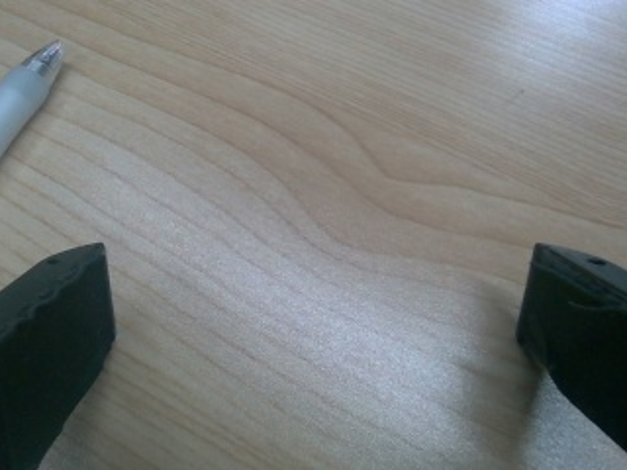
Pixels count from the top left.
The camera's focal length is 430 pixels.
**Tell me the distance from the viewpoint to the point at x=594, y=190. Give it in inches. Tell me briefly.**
The point at x=594, y=190 sits 4.8 in from the camera.

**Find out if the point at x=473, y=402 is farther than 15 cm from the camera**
nope

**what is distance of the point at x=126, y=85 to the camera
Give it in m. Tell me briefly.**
The estimated depth of the point at x=126, y=85 from the camera is 0.128 m.

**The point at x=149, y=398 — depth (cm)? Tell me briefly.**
The point at x=149, y=398 lies at roughly 8.9 cm from the camera.

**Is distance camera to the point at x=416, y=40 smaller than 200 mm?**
yep

